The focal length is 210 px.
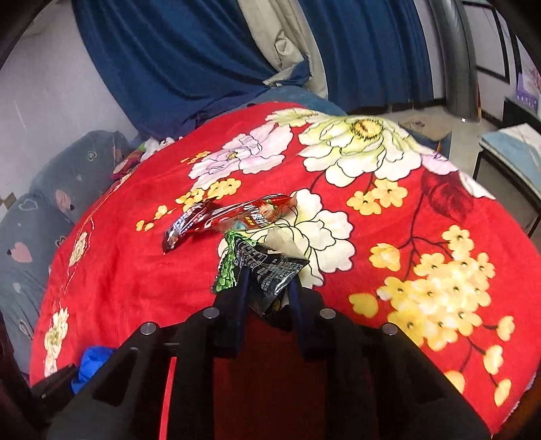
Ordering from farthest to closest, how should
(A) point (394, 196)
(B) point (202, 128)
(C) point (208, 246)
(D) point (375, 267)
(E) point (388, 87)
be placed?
(E) point (388, 87) → (B) point (202, 128) → (C) point (208, 246) → (A) point (394, 196) → (D) point (375, 267)

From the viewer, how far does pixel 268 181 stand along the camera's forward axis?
213 millimetres

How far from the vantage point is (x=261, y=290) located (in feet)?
0.359

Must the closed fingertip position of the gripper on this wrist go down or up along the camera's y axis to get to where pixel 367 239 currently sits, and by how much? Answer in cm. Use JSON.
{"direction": "up", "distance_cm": 2.4}

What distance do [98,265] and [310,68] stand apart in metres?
1.518

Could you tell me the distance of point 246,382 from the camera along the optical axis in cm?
8.8

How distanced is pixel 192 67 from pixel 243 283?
64.30 inches

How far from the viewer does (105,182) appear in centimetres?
114.7

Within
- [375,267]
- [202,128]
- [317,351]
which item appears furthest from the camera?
[202,128]

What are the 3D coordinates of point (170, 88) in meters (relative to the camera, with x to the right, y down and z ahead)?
(-0.705, -0.956, 1.135)

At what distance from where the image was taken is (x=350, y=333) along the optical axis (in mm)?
64

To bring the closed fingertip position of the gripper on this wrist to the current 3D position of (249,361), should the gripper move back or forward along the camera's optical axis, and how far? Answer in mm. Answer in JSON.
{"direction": "back", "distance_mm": 31}

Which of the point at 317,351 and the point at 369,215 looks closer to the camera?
the point at 317,351

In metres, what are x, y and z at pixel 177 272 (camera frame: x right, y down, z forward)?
(-0.084, 0.046, 0.173)

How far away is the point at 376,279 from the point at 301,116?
0.303 metres

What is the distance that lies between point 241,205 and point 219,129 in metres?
0.324

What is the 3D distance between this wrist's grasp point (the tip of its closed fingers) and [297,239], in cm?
4.1

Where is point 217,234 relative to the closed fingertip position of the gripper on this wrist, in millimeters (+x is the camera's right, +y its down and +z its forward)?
(-49, -25, 62)

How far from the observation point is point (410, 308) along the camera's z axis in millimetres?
88

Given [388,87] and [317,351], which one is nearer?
[317,351]

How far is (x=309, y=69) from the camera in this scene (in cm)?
111.7

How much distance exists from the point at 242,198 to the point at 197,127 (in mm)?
1167

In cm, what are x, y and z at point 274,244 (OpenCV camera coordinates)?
(0.3, 1.4, 13.4)

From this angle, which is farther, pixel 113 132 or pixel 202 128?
pixel 113 132

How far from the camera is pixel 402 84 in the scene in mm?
1252

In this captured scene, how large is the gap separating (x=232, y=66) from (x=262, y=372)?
5.395 ft

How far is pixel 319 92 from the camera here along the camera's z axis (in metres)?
1.375
